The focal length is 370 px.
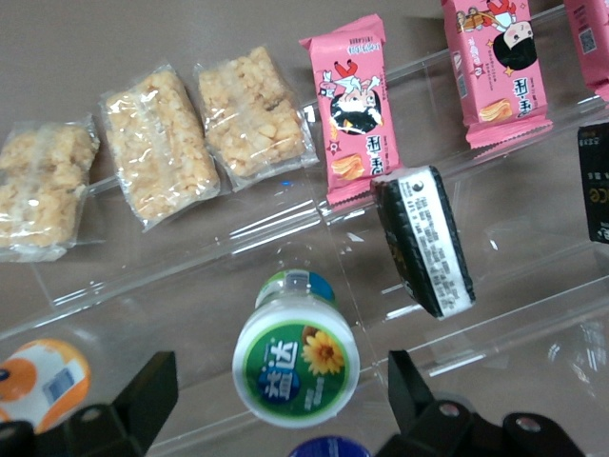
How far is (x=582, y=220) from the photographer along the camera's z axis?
32.1cm

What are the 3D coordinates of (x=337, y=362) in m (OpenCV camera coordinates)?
(0.012, 0.057, 0.156)

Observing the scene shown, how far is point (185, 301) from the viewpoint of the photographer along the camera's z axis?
1.056 ft

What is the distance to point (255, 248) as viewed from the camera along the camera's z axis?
12.52 inches

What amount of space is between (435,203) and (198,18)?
9.99 inches

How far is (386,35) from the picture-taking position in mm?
304

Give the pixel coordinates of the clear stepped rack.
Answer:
(285,228)

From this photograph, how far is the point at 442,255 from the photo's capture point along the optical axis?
17.9 cm

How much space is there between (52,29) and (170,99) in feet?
0.421

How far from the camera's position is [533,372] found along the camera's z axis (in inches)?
13.18

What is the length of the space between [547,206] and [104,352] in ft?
1.361

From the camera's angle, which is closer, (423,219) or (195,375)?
(423,219)

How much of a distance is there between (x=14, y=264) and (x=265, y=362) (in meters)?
0.290

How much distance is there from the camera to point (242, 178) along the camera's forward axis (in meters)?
0.263

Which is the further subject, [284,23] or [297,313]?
[284,23]

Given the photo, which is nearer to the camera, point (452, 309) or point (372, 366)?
point (452, 309)

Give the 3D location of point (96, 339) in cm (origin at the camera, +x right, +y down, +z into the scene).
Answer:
(-19.0, 9.9, 32.5)

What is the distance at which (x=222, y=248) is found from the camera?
31.7cm
